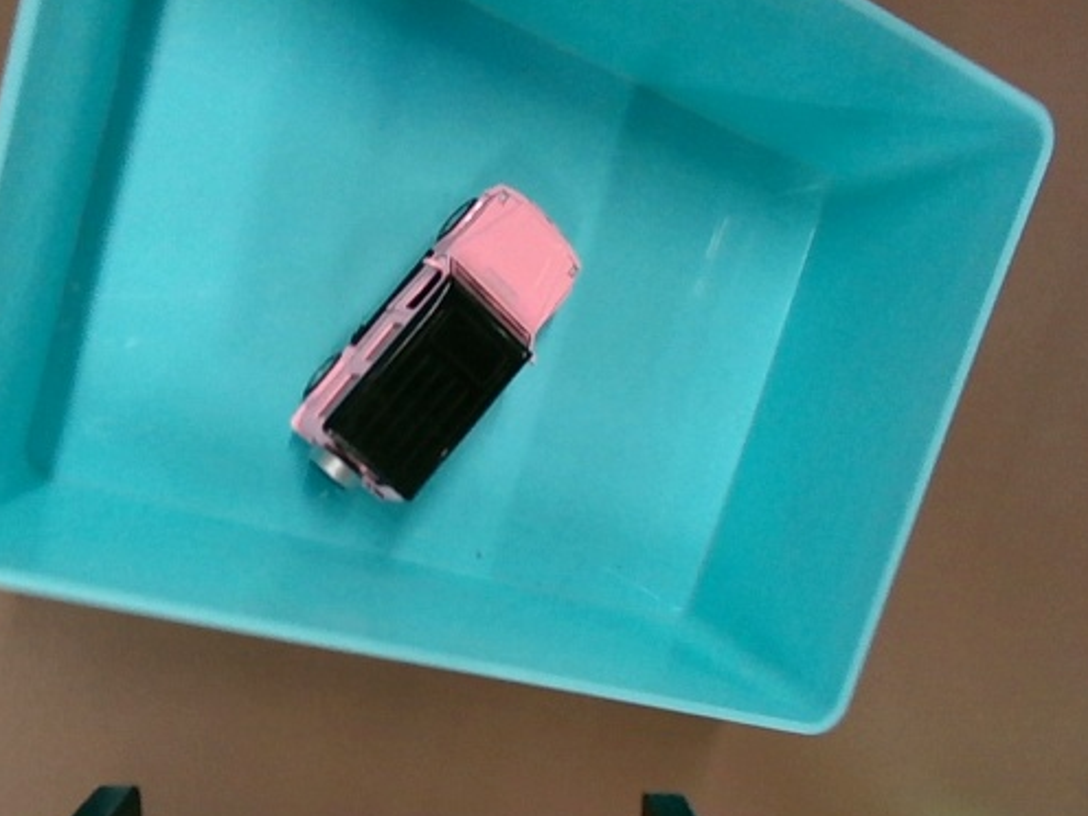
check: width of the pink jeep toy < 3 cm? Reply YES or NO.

NO

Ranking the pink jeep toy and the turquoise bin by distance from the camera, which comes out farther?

When the pink jeep toy and the turquoise bin are compared by camera distance, the farther is the pink jeep toy.

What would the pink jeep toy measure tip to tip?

The actual length of the pink jeep toy is close to 12.8 cm.

